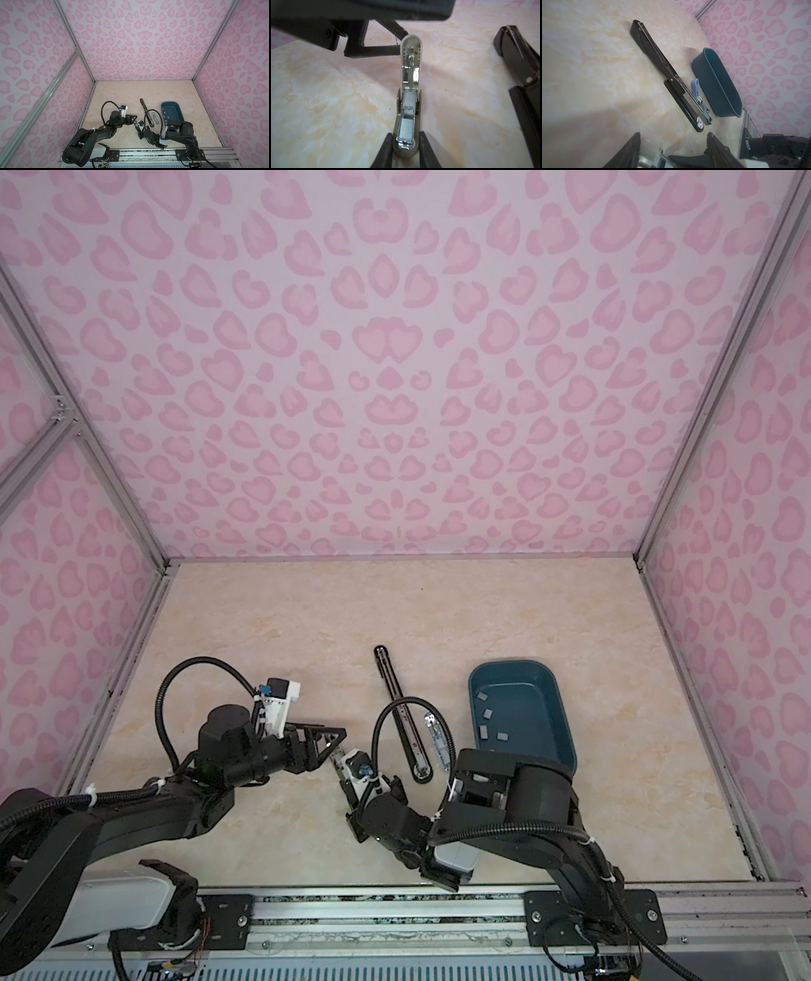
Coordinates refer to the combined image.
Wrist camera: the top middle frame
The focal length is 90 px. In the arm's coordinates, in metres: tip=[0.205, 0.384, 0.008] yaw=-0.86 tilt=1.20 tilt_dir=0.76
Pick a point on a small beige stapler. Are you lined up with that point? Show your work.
Small beige stapler: at (408, 104)
Where the gripper would land, going straight down: (403, 137)
Offset right in the picture ~ 0.007 m
Offset up in the picture ~ 0.026 m
Picture right, in the arm's axes = (cos(yaw), sin(yaw)) = (cos(-0.86), sin(-0.86)) = (0.652, -0.758)
Picture up, in the arm's axes = (-sin(yaw), cos(yaw)) = (0.758, 0.652)
Move = offset right * picture right + offset up * picture up = 0.007 * (0.652, -0.758) + 0.026 * (0.758, 0.652) = (0.024, 0.012) m
Goal = tip + move = (0.205, 0.384) + (0.024, 0.012) = (0.229, 0.396) m
Distance to move = sqrt(0.024**2 + 0.012**2) = 0.027 m
Lined up (within 0.02 m)? 0.027 >= 0.02, so no
